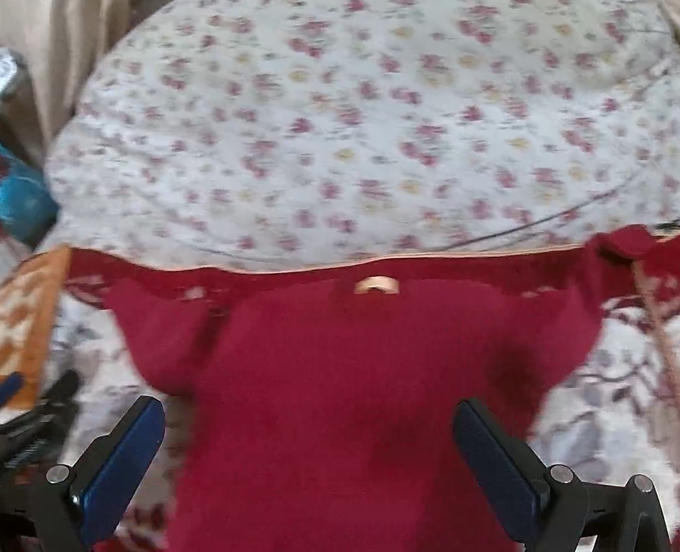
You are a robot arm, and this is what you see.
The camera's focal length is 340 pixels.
(1) Give the depth of the surface at (x=542, y=333) relative to the camera. (in mm) No need to be exact. Spell it out.
Solution: two hundred sixty-nine millimetres
(2) I want to know how far the surface at (x=269, y=264) is from the camera. (in mm) No need to be exact. Spell it out.
Solution: five hundred fifty-three millimetres
(3) Tell me if the surface at (x=500, y=105) is nearer to the camera than 200 millimetres.
Solution: nope
(4) Does the surface at (x=54, y=236) appear deeper in the image than the surface at (x=245, y=376)?
Solution: yep
(5) dist the surface at (x=500, y=105) to the surface at (x=54, y=236) in mm? No need to be exact. Spell it out.
Solution: one thousand one hundred nine millimetres
(6) Find the depth of the surface at (x=577, y=289). (in mm) No need to be exact. Spell it out.
Solution: two hundred ninety-eight millimetres
(7) What is the distance between the camera and the surface at (x=204, y=405) in mm? No need to be exact. Spell it out.
Solution: three hundred ten millimetres
